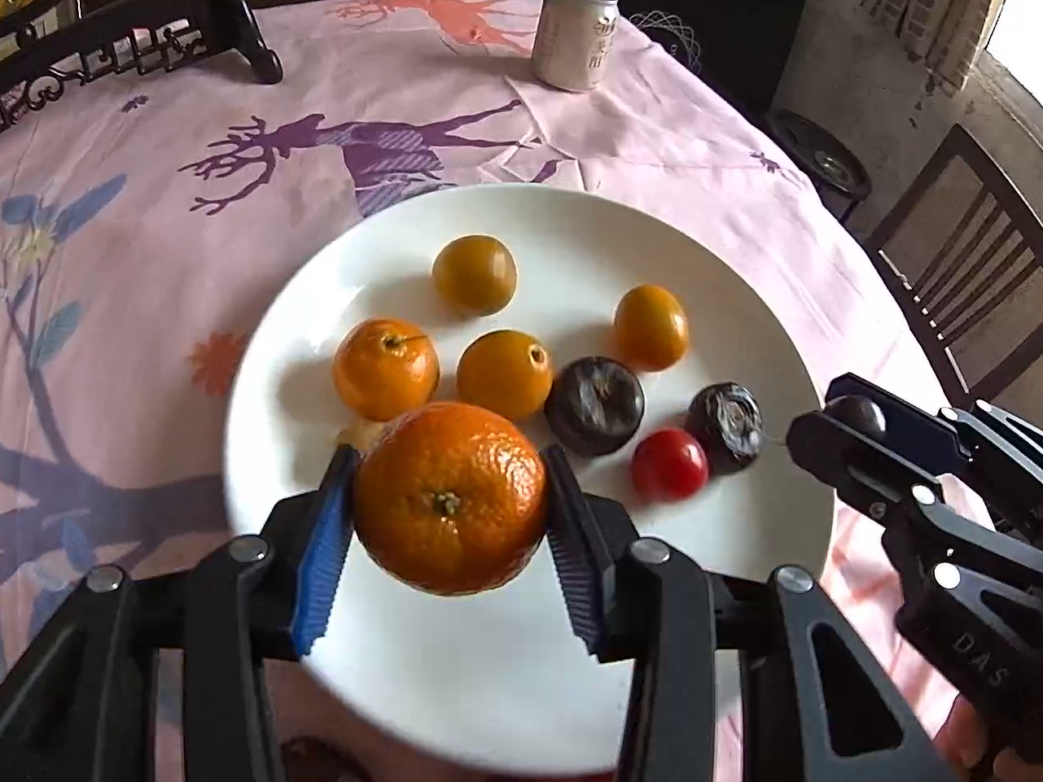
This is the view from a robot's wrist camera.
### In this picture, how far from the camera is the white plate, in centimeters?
14.2

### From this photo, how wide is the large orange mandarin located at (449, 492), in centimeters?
4.0

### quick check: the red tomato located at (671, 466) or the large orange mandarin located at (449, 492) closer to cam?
large orange mandarin

